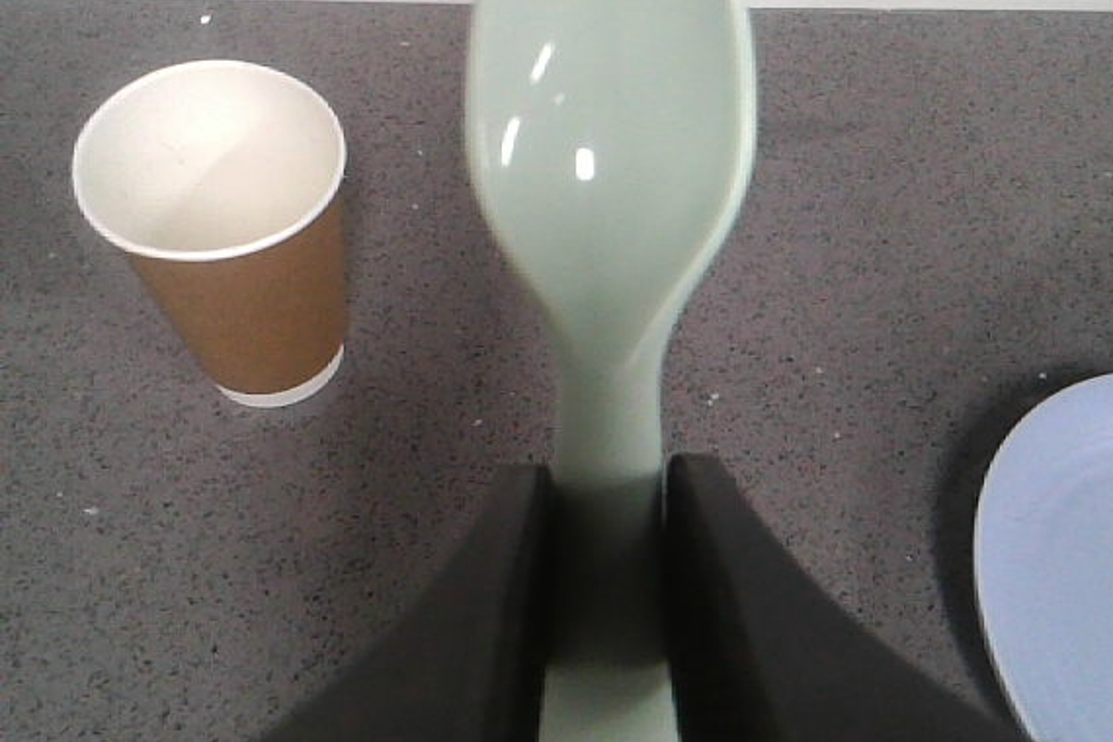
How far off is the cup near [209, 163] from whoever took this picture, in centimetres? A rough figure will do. approximately 38 cm
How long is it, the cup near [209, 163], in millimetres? approximately 128 mm
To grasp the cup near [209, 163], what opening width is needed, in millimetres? approximately 82 mm
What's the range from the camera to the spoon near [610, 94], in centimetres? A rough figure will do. approximately 13 cm
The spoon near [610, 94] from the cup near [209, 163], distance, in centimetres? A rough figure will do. approximately 30 cm
